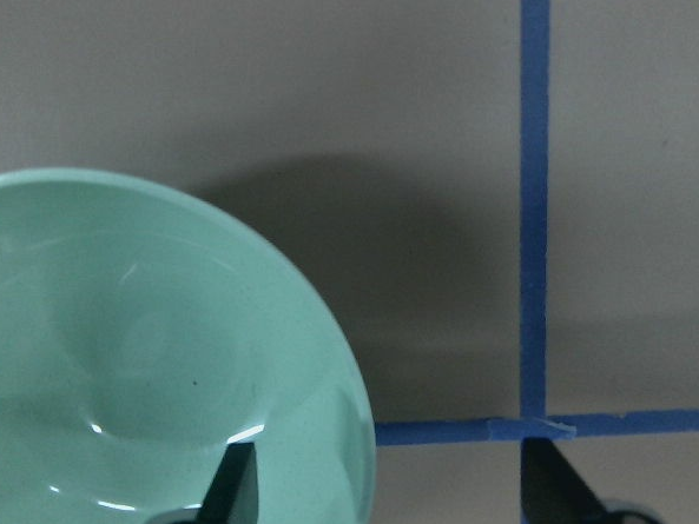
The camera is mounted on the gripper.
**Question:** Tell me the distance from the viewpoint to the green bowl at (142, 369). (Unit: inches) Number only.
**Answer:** 7.9

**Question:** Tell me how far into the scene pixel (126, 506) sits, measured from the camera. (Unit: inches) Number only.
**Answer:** 7.8

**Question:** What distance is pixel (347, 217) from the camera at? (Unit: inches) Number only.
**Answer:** 7.8

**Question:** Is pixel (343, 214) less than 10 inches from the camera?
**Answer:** yep

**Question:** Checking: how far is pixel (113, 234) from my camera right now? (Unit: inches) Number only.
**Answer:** 7.1

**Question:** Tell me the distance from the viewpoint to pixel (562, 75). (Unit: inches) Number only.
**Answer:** 7.4

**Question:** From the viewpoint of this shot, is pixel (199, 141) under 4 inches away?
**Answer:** nope

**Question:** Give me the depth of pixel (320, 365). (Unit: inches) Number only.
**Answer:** 7.2

